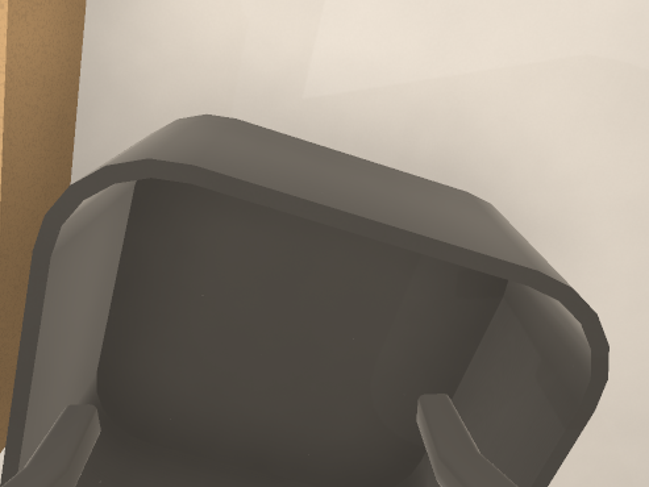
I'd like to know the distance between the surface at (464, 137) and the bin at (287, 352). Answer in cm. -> The vector from the surface at (464, 137) to the bin at (287, 352) has a length of 11.5 centimeters.
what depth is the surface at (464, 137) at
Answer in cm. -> The z-distance from the camera to the surface at (464, 137) is 20.8 centimeters.
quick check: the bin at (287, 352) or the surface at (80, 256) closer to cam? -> Comparing how far the bin at (287, 352) and the surface at (80, 256) are from the camera, the nearer is the surface at (80, 256).
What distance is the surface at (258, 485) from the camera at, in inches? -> From the lens, the surface at (258, 485) is about 10.0 inches away.
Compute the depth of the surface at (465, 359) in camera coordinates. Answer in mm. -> From the viewpoint of this photo, the surface at (465, 359) is 240 millimeters away.
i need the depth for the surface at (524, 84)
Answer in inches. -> The distance from the camera to the surface at (524, 84) is 7.9 inches.
